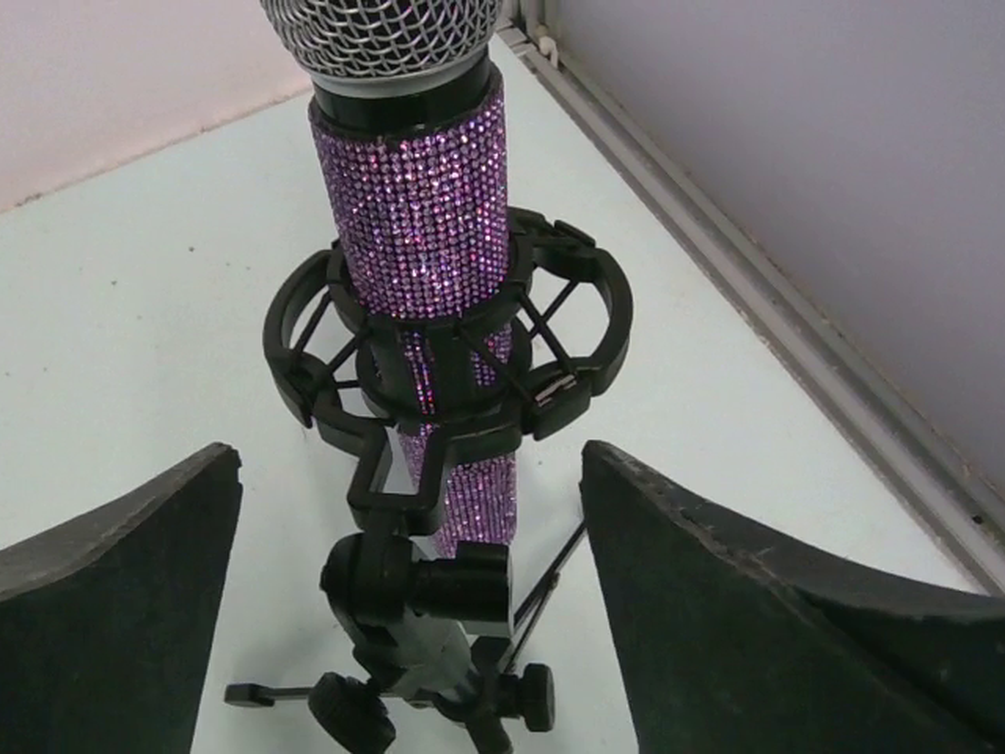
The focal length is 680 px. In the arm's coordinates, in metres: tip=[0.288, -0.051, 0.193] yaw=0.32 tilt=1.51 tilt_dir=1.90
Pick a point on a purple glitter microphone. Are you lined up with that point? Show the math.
Purple glitter microphone: pixel (423, 203)
Spot straight below the gripper: (419, 478)
Gap right in the picture ≈ 0.011 m
Gap up in the picture ≈ 0.037 m
Picture right, in the arm's axes = (cos(yaw), sin(yaw)) = (cos(0.32), sin(0.32)) = (0.949, 0.315)
Picture up, in the arm's axes = (-sin(yaw), cos(yaw)) = (-0.315, 0.949)
Move = gap right × picture right + gap up × picture up = 0.011 × (0.949, 0.315) + 0.037 × (-0.315, 0.949) = (-0.001, 0.039) m
Target = tip + move = (0.288, -0.051) + (-0.001, 0.039) = (0.287, -0.012) m
Distance to move = √((-0.001)² + 0.039²) = 0.039 m
Lined up (within 0.02 m)? 0.039 ≥ 0.02, so no
